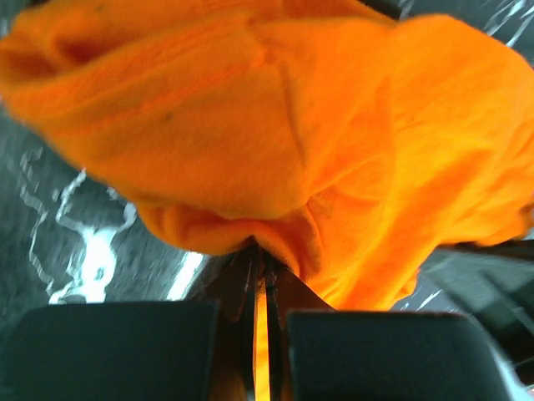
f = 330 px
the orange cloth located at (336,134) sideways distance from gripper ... Right by 25 mm.
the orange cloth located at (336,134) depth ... 108 mm.
